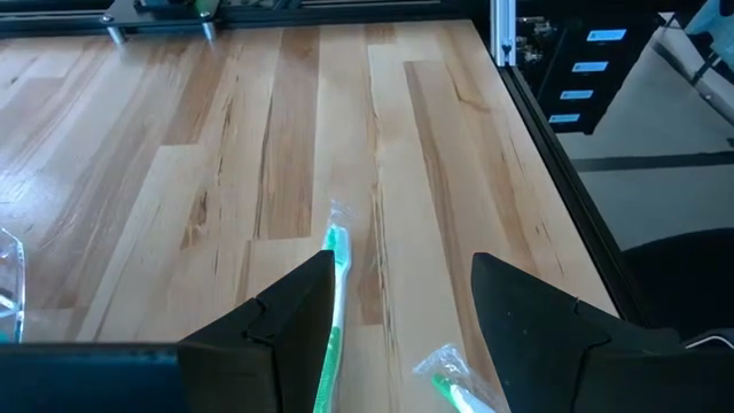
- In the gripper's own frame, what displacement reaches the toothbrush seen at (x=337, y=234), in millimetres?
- Left by 32 millimetres, down by 46 millimetres and forward by 132 millimetres
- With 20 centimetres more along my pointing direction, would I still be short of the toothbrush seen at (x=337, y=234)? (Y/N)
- N
